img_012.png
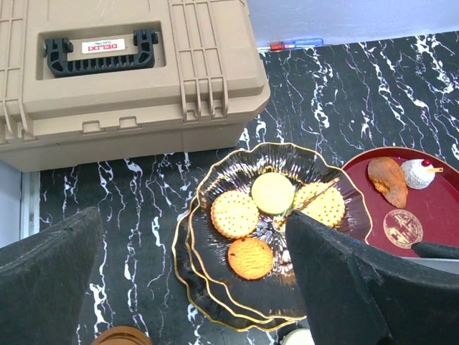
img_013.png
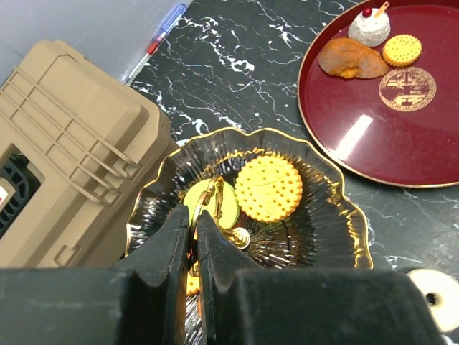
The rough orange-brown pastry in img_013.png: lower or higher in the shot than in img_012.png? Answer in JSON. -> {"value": "higher"}
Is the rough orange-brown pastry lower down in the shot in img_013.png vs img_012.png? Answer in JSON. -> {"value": "no"}
